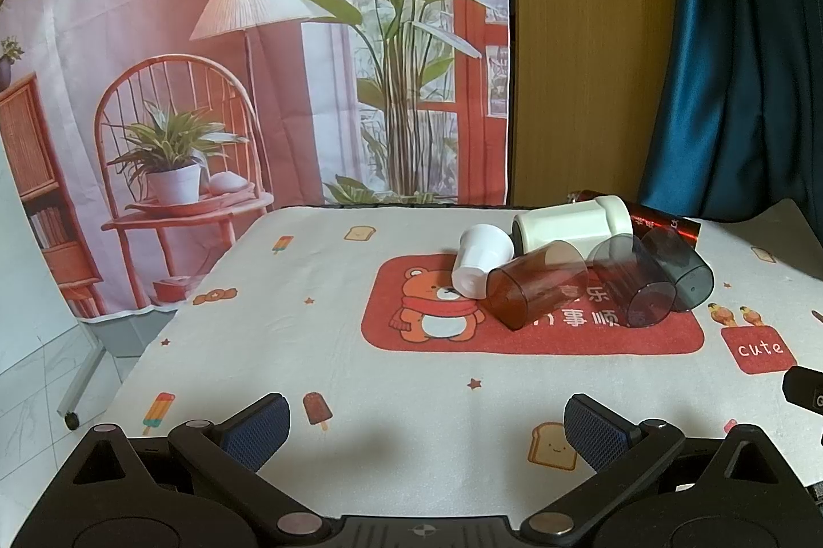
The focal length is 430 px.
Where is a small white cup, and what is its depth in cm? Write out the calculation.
Position in the image: (486, 248)
Edge pixels: (456, 290), (499, 229)
Apparent size = √((499 − 456)² + (290 − 229)²) = 75 px
Actual size ≈ 8.2 cm
Distance = focal length × actual size / apparent size = 430 × 8.2 / 75 = 47.0 cm
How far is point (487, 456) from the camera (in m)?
0.304
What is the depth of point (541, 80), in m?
0.674
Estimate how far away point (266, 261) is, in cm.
54.2
